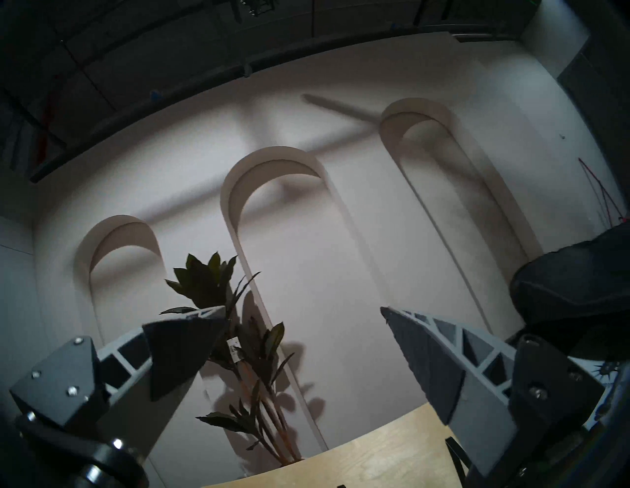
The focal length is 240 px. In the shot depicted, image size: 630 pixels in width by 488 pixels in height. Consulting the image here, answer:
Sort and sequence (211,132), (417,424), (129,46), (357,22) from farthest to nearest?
(357,22)
(129,46)
(211,132)
(417,424)

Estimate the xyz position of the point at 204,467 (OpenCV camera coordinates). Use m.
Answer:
(-0.721, 1.558, 1.335)

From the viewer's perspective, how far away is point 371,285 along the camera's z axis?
1686mm

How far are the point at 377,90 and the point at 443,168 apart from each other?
2.847 ft

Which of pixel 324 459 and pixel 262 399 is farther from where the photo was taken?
pixel 262 399

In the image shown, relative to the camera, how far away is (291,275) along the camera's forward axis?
1713 mm

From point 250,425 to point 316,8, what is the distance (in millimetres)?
4705

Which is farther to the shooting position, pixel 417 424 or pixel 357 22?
pixel 357 22

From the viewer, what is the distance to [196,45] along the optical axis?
2584 millimetres

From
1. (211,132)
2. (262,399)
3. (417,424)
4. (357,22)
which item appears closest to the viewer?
(417,424)

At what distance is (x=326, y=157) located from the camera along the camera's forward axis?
173.4 cm

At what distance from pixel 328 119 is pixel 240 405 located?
6.628 ft

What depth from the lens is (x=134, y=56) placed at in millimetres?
2394

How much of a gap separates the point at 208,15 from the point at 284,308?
3.141m

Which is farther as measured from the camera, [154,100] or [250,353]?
[154,100]

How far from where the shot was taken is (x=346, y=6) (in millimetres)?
2997

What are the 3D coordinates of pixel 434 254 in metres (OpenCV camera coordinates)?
(0.840, 0.081, 1.555)

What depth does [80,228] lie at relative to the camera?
5.195ft

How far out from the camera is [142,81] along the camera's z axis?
110.69 inches

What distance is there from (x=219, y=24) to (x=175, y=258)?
103.40 inches

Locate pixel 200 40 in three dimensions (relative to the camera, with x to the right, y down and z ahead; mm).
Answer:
(-1355, -2517, 2544)

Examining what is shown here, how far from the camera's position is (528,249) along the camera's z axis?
167.5 centimetres

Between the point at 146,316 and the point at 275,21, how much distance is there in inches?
154.27
